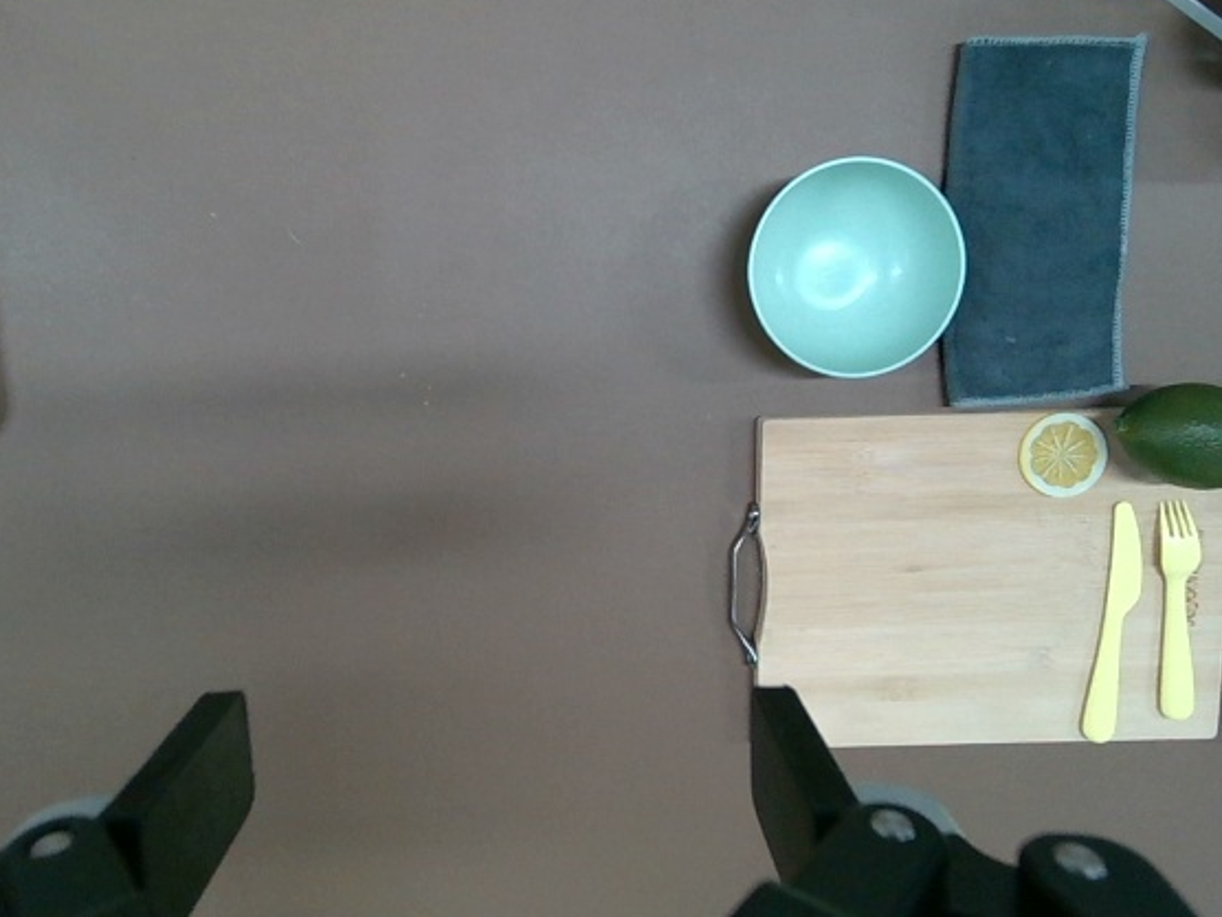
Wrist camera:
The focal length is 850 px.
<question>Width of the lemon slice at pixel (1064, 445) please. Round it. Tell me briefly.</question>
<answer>The estimated width of the lemon slice at pixel (1064, 445) is 6 cm.</answer>
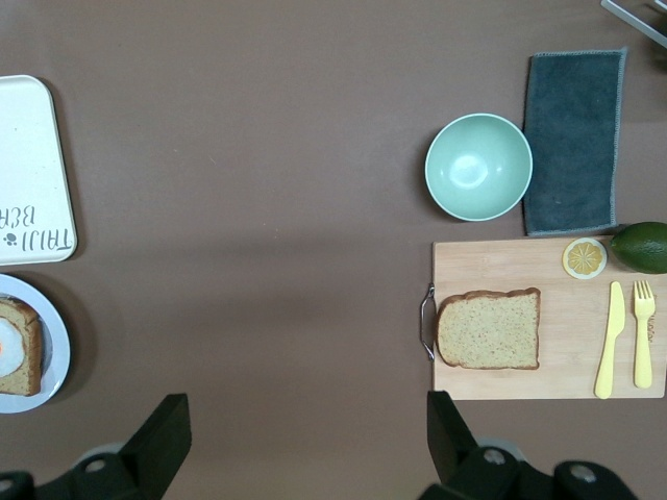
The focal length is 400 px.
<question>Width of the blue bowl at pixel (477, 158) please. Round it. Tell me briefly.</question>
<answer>The estimated width of the blue bowl at pixel (477, 158) is 13 cm.</answer>
